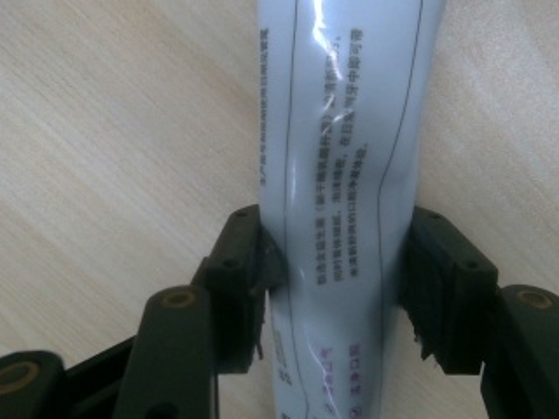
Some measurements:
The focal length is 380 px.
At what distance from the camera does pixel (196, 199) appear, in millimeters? 114
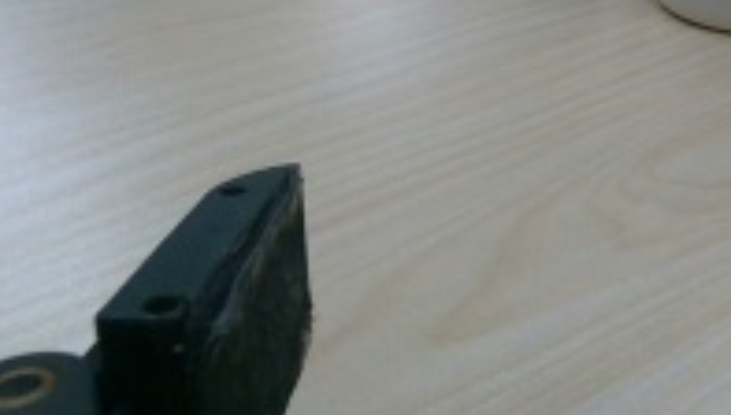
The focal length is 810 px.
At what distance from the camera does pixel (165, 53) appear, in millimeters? 301
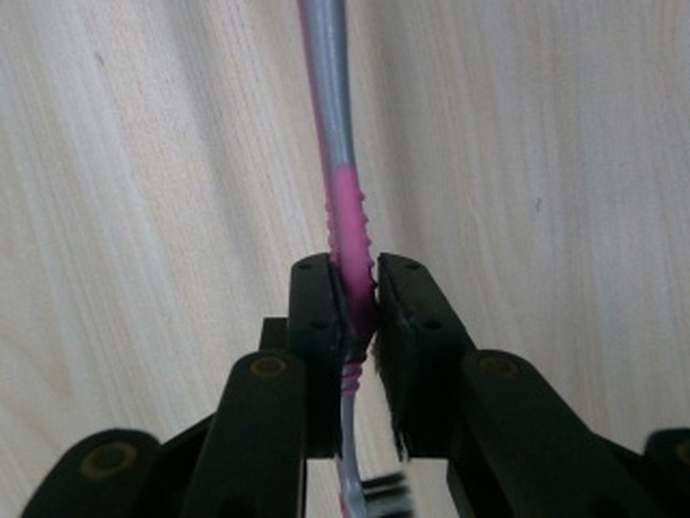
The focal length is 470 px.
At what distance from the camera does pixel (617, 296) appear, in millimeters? 174
